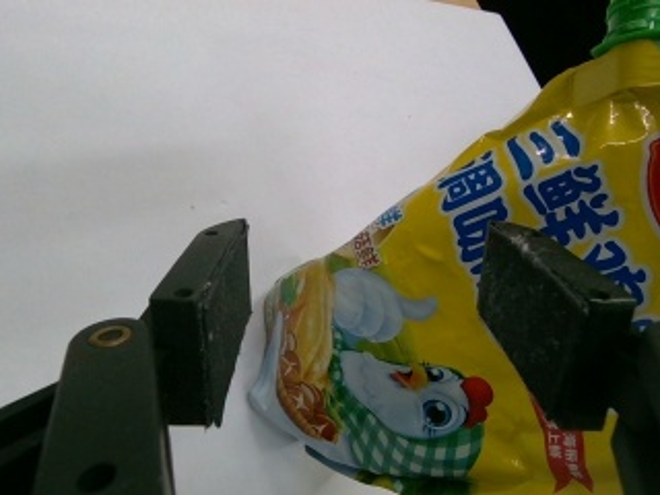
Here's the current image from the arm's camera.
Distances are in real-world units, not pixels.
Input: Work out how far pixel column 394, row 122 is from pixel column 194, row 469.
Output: About 27.8 centimetres apart.
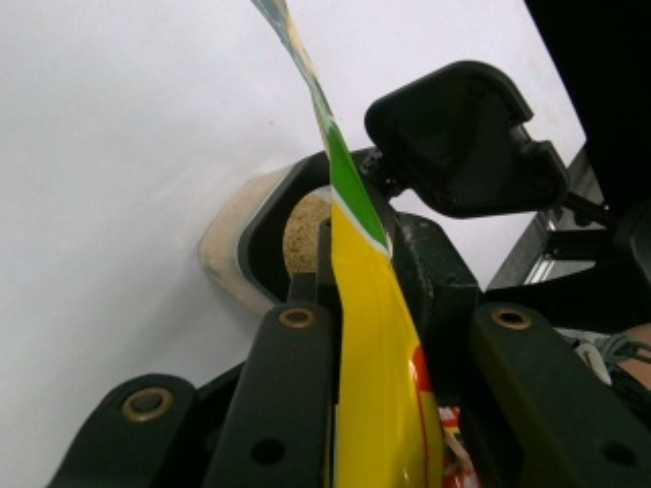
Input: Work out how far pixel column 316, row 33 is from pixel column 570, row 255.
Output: About 133.5 centimetres apart.
